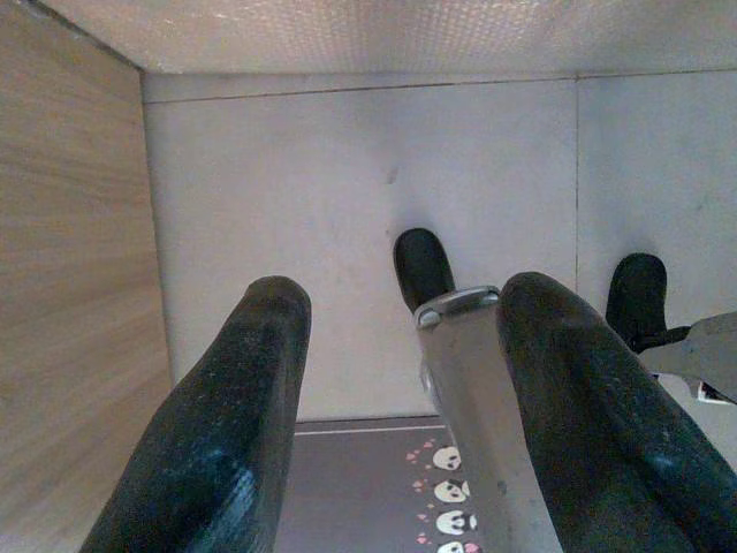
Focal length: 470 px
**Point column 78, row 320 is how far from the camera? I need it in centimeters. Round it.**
45 centimeters.

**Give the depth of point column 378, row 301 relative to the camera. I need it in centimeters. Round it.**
63 centimeters.

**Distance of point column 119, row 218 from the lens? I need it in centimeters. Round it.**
53 centimeters.

